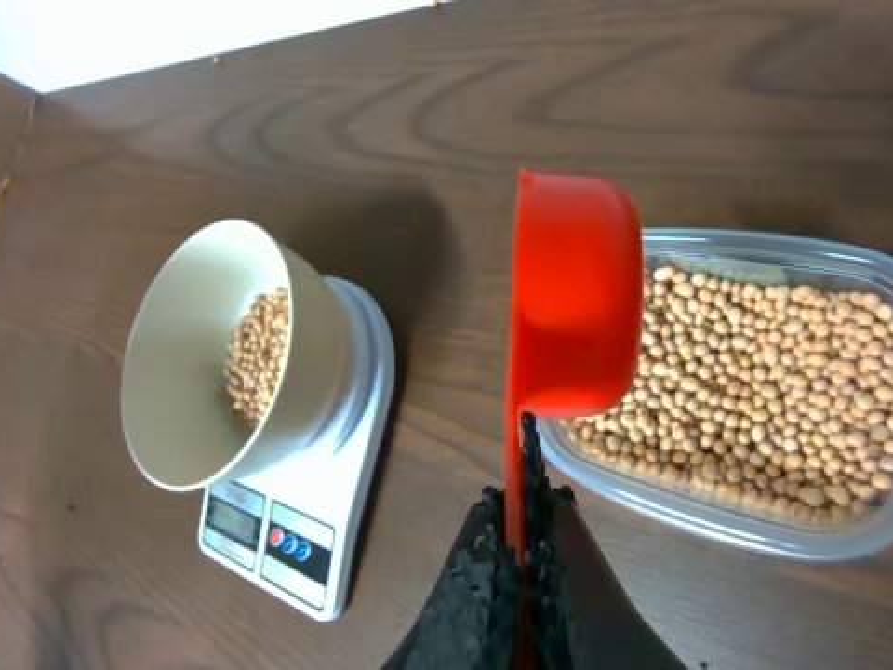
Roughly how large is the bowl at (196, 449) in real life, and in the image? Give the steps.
True size ≈ 16.4 cm
Edges: (143, 475), (306, 265)
Apparent size = √((306 - 143)² + (475 - 265)²) = 266 px
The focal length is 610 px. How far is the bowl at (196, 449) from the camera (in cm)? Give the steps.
Distance = focal length · true size / apparent size = 610 · 16.4 / 266 = 37.6 cm
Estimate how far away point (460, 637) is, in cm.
6.2
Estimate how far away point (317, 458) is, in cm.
39.5
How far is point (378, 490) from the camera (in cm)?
40.0
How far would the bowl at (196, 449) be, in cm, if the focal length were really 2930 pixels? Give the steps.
Distance = focal length · true size / apparent size = 2930 · 16.4 / 266 = 180.6 cm
